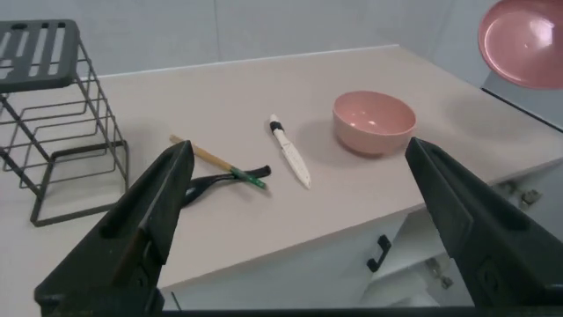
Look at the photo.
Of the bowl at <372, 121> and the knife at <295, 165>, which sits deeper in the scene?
The more distant is the bowl.
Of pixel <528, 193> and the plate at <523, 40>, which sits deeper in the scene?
The more distant is pixel <528, 193>.
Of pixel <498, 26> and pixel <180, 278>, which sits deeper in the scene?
The more distant is pixel <498, 26>.
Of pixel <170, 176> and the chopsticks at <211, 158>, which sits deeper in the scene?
The more distant is the chopsticks at <211, 158>.
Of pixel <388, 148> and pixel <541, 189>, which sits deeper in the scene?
The more distant is pixel <541, 189>.
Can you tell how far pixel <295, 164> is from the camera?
About 0.496 metres.
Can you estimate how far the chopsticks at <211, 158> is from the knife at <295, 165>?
approx 0.141 metres
